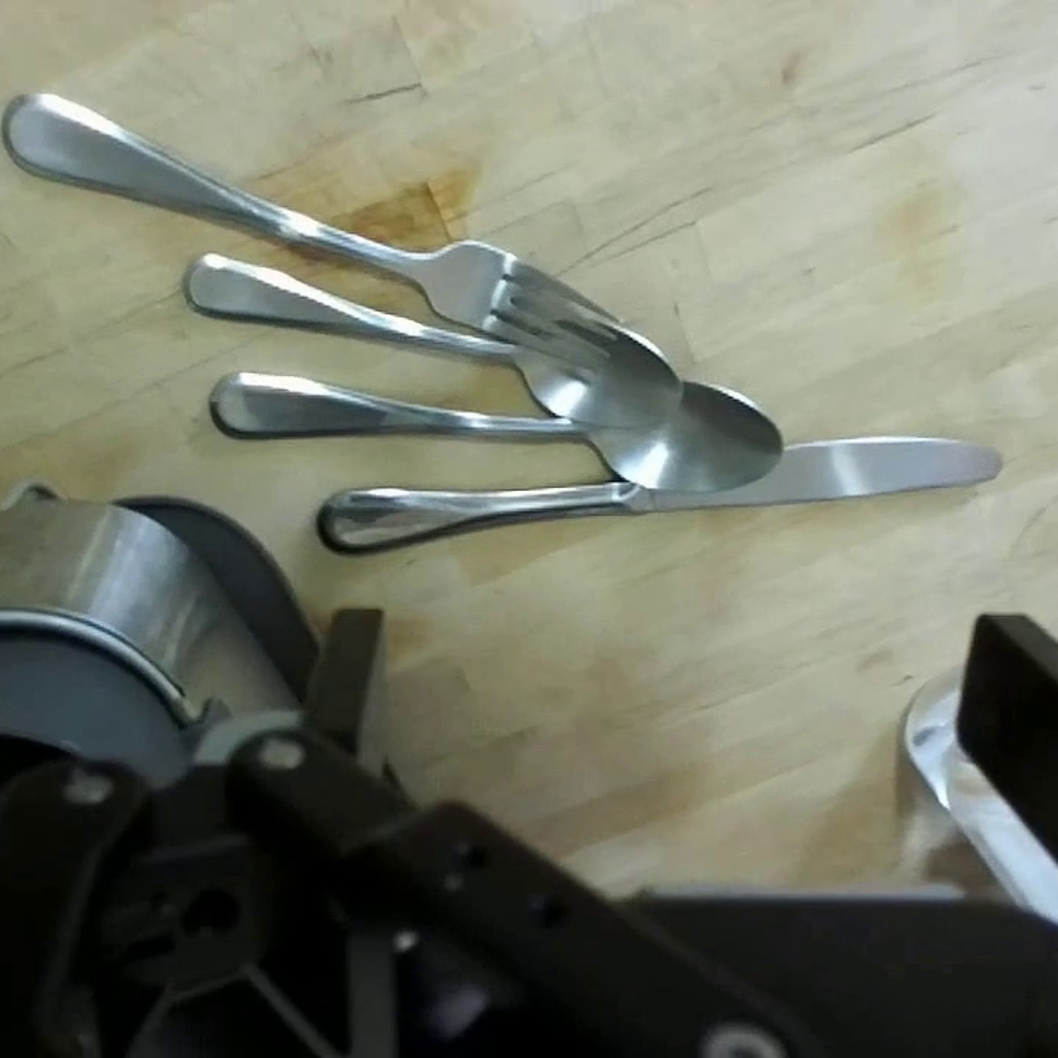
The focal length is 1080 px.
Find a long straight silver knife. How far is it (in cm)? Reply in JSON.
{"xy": [376, 519], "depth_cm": 39.2}
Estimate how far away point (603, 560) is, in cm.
40.8
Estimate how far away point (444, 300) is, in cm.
35.8
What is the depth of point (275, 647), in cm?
35.6
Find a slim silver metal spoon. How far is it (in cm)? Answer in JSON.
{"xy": [710, 450], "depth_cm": 38.8}
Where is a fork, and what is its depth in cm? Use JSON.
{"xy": [69, 144], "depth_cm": 32.7}
